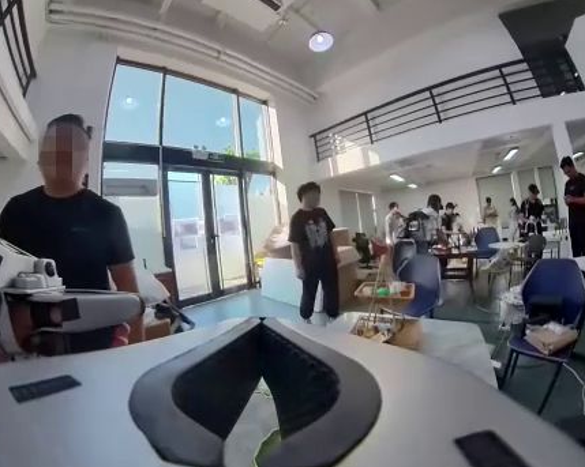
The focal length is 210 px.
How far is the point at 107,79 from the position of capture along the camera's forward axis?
1836 millimetres

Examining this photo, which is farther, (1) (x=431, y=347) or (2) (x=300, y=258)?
(2) (x=300, y=258)

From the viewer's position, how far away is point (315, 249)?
2.160 metres

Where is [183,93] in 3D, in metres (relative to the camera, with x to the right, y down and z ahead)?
(-2.001, -2.637, 3.025)

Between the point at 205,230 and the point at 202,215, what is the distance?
26.8cm

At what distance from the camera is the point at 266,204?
4.305 metres

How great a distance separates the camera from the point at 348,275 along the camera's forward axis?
3.196 meters

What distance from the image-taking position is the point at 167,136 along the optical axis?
2.859 metres

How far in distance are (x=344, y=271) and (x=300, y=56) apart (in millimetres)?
5516

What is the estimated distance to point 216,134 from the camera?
11.637ft

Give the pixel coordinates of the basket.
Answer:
(385, 312)

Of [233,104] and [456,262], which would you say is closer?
[456,262]

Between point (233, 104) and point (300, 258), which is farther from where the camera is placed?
point (233, 104)

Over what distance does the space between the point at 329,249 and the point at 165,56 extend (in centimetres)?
416.3

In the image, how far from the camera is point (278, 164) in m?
4.422

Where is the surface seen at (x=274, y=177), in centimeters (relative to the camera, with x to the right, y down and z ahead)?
(-38.5, -124.9, 447.8)

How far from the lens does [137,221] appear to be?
2562 mm

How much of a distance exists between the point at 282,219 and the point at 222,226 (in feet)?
4.536
